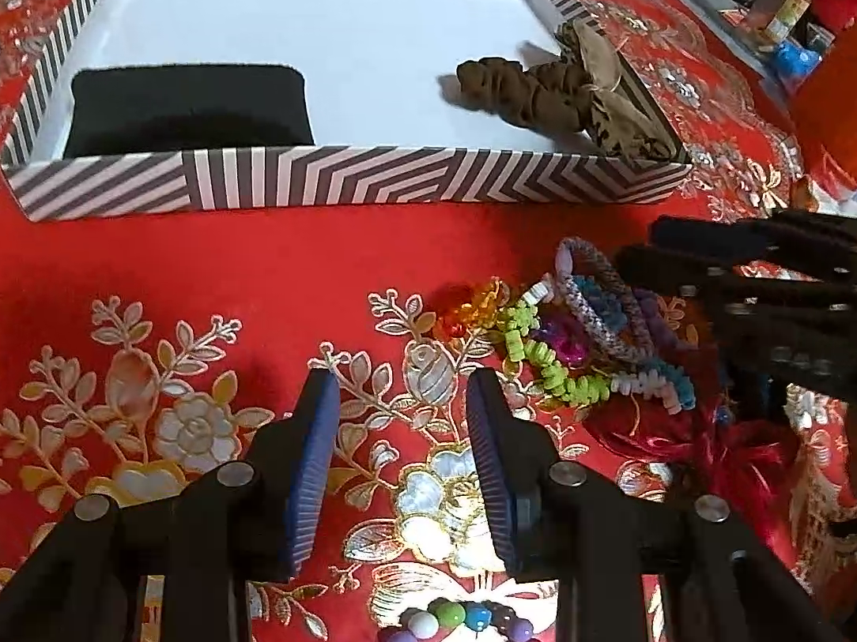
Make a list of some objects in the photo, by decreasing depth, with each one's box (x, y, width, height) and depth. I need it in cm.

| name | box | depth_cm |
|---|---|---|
| brown scrunchie | [456, 57, 135, 76] | 25.4 |
| braided bracelet | [554, 238, 101, 127] | 20.1 |
| dark red ribbon bow | [584, 353, 215, 201] | 15.6 |

